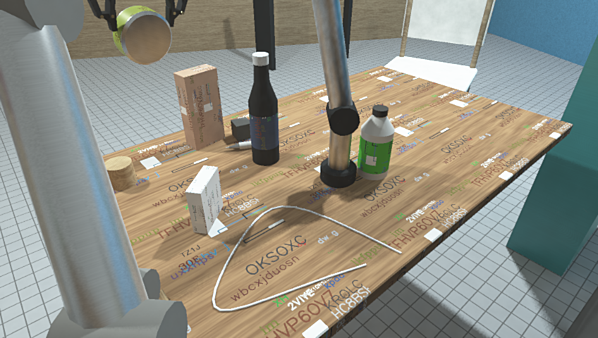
From where the camera stands, is the cube near (240, 128) or the bottle near (375, 145) closer?
bottle
What's the z-distance of point (506, 291) from the camera? (in centimetres) Just the number.
131.0
Which of point (71, 307) and point (385, 151) is the camera farther from?
point (385, 151)
Say the depth of point (260, 60). (in centimetres) Just the number.
68.5
what's the real distance the bottle near (375, 145) to the cube near (240, 128)
(in centimetres) Just the number.
33.1
Estimate depth: point (129, 178). (in centimetres) Just the number.
71.9
Let me know whether point (189, 117) is farther from the camera than 100 centimetres. True or false?
false
